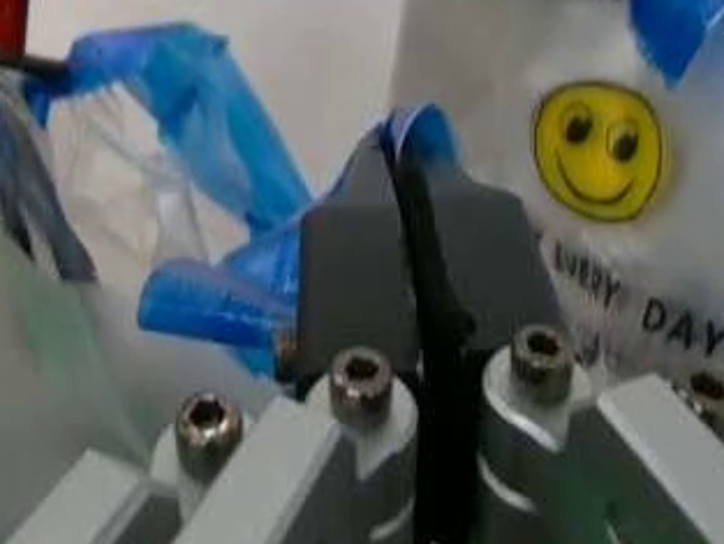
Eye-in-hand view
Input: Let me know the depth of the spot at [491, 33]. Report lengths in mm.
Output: 487 mm from the camera.
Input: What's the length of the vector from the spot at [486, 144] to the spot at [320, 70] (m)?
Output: It comes to 0.171 m.
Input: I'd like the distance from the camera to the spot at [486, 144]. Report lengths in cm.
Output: I'd say 50.8 cm.
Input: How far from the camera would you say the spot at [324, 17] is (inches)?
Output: I'd estimate 23.9 in.
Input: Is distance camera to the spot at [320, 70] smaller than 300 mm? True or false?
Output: false
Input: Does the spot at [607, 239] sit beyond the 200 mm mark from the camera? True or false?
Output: true
